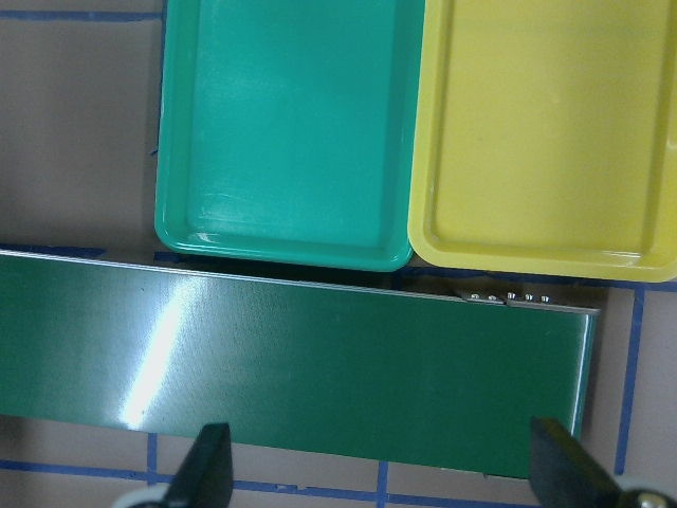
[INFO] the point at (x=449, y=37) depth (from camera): 46.6 cm
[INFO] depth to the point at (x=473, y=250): 46.8 cm
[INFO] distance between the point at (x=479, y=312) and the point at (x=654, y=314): 19.8 cm
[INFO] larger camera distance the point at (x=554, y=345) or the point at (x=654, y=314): The point at (x=654, y=314)
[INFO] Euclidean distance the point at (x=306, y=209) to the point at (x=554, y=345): 25.9 cm
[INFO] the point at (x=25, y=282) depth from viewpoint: 44.0 cm
